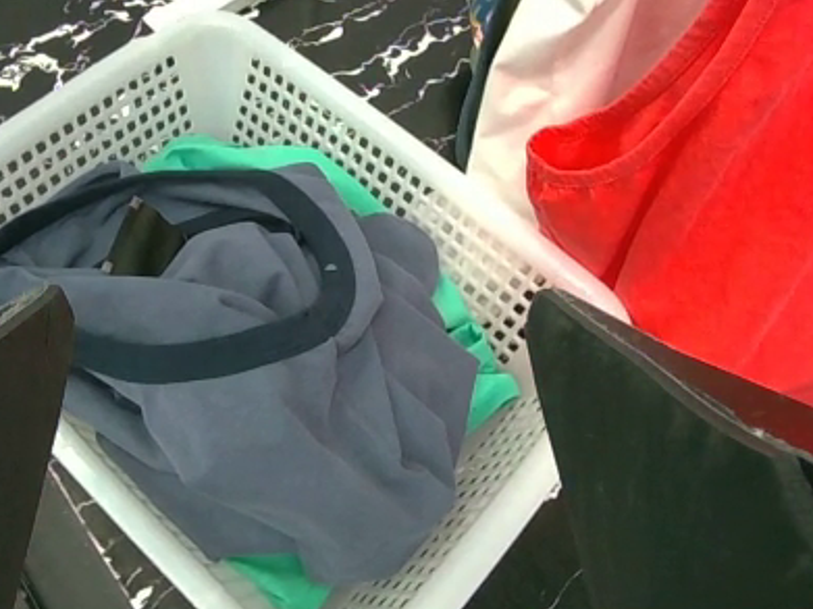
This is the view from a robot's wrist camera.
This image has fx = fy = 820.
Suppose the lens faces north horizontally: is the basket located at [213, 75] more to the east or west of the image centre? West.
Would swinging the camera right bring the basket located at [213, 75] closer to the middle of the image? No.
